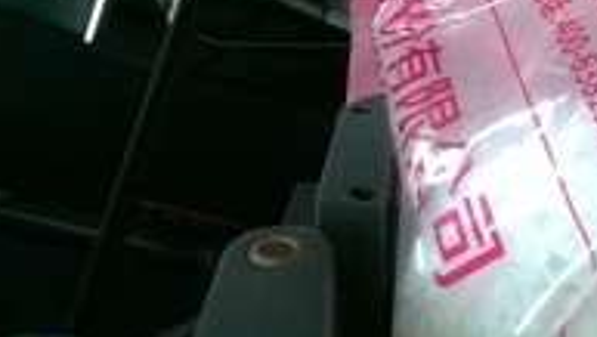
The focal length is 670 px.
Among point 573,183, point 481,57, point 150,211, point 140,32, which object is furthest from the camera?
point 150,211

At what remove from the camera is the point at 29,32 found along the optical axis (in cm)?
160.6

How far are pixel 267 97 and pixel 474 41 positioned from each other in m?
1.69

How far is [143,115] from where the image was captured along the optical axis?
1.23m

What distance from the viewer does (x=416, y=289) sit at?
82 millimetres

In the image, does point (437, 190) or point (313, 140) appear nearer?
point (437, 190)

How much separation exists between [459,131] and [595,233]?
2.4 centimetres

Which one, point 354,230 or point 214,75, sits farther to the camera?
point 214,75

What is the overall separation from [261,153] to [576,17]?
1748 millimetres

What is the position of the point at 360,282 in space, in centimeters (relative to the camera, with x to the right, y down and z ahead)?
(0.8, 1.4, 8.5)

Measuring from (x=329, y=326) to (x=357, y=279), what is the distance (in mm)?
21

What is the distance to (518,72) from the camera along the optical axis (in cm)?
9.0

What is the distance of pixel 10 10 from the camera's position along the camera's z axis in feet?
5.08

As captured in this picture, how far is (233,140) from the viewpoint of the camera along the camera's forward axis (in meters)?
1.81

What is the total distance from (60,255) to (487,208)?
5.259ft

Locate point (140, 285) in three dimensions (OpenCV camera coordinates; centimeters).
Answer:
(-35.2, 27.0, 165.7)

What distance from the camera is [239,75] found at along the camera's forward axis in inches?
70.22

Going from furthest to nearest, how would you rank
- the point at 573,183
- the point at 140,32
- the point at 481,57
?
the point at 140,32
the point at 481,57
the point at 573,183

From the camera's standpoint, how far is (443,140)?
89 millimetres

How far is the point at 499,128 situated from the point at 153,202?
1893mm

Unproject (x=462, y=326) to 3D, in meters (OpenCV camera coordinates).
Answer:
(0.019, 0.018, 0.076)

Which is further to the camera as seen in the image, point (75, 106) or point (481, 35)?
point (75, 106)

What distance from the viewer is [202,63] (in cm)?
174.0
